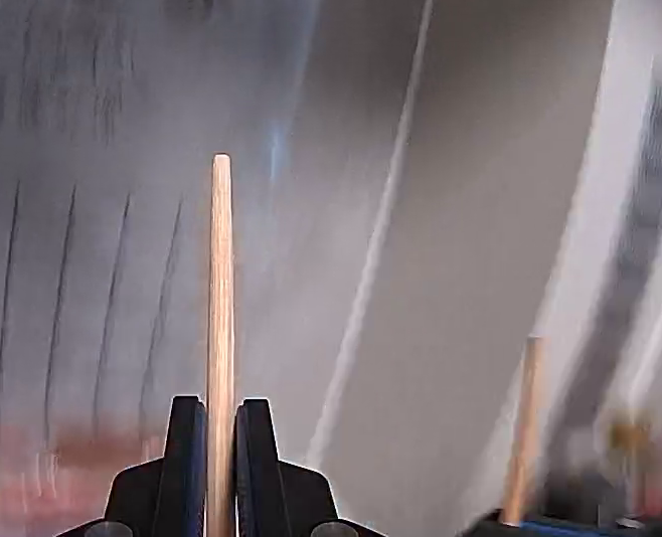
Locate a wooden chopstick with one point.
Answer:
(221, 297)

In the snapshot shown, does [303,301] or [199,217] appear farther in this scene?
[303,301]

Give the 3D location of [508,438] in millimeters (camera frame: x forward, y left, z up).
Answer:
(438, -136, -126)

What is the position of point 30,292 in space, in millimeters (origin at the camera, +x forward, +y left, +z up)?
(419, 220, -19)

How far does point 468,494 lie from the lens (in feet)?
1.450

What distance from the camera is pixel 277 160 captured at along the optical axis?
19.34 inches

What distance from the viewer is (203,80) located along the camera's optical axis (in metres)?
0.437

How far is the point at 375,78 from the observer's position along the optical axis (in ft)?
1.687

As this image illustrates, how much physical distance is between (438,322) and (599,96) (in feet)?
0.704

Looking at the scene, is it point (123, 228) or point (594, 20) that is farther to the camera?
point (123, 228)

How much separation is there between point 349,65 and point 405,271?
0.178 metres

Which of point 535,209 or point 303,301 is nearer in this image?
point 535,209

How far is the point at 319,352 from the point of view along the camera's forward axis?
22.75 inches

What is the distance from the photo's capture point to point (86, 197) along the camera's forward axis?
41.9cm

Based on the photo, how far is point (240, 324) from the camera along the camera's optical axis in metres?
0.523

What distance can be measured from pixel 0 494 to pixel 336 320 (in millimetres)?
340

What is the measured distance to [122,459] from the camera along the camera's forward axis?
0.505 metres

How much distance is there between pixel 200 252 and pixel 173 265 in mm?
24
